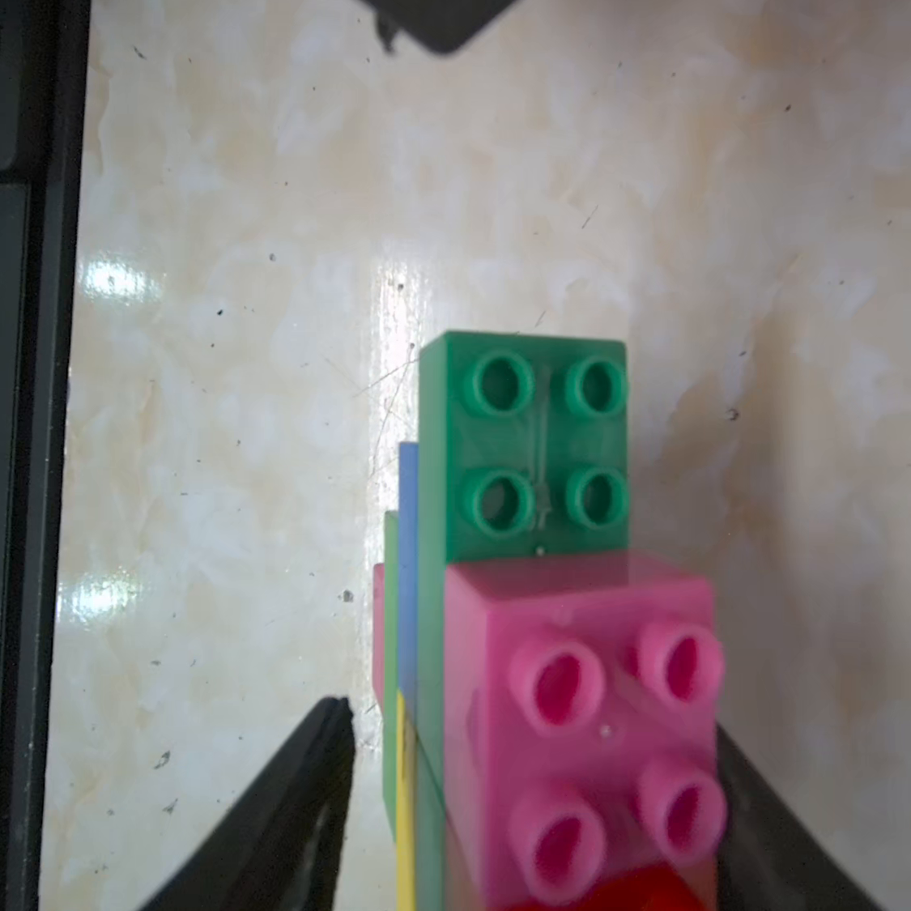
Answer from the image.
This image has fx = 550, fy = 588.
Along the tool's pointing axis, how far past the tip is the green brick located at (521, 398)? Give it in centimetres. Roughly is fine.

1 centimetre along the approach axis.

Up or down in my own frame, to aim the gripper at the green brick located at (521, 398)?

Go up.

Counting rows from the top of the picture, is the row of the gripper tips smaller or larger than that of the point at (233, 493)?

The row number is larger for the gripper tips.

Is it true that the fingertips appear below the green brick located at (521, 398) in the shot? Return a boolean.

True.

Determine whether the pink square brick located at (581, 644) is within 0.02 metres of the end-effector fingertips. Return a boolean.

False

